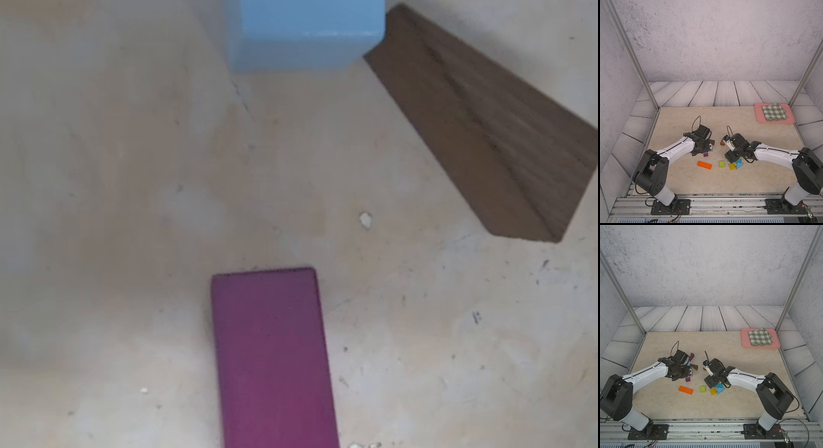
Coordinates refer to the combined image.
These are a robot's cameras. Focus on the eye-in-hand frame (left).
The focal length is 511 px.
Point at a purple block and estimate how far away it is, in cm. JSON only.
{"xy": [276, 391], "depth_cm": 13.3}
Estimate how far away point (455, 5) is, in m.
0.14
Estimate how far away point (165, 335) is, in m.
0.14
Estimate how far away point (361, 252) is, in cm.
14.2
